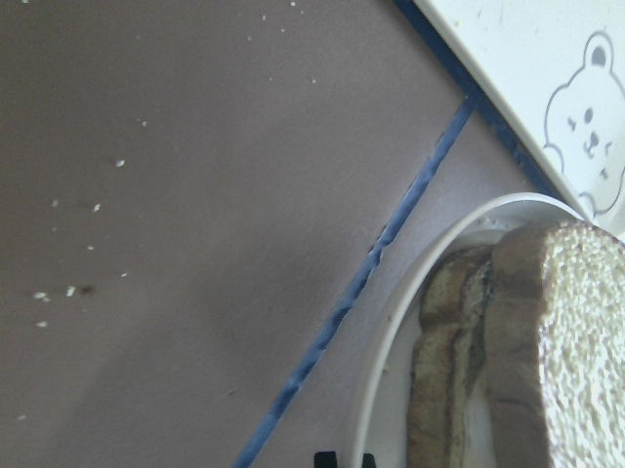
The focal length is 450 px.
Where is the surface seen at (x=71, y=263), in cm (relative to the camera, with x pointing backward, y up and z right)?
(-16.8, -1.0, -8.9)

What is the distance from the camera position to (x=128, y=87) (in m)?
0.17

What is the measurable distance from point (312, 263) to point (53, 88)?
5.07 inches

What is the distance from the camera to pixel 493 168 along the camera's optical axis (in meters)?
0.28

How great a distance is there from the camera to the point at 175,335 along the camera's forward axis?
0.19m

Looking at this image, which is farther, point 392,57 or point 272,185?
point 392,57

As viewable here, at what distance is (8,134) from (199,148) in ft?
0.22

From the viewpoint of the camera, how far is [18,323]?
160mm

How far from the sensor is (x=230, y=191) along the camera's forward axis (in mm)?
196

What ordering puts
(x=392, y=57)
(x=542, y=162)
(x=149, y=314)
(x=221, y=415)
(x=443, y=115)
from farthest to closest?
(x=542, y=162)
(x=443, y=115)
(x=392, y=57)
(x=221, y=415)
(x=149, y=314)

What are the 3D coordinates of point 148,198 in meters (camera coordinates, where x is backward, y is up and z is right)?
(-0.179, 0.015, -0.065)

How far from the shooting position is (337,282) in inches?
9.07

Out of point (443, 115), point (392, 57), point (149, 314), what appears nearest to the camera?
point (149, 314)

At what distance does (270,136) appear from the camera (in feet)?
0.67

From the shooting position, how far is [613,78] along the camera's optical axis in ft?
1.10

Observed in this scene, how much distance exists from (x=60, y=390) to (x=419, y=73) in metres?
0.22

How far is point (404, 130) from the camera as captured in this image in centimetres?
24.3

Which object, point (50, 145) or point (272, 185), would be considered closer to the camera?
point (50, 145)

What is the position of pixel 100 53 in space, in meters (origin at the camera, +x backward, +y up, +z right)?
(-0.166, 0.068, -0.078)

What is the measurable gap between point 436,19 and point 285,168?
121mm

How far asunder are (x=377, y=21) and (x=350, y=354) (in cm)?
17.1

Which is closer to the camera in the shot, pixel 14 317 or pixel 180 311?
pixel 14 317

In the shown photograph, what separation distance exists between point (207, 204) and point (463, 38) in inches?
6.83
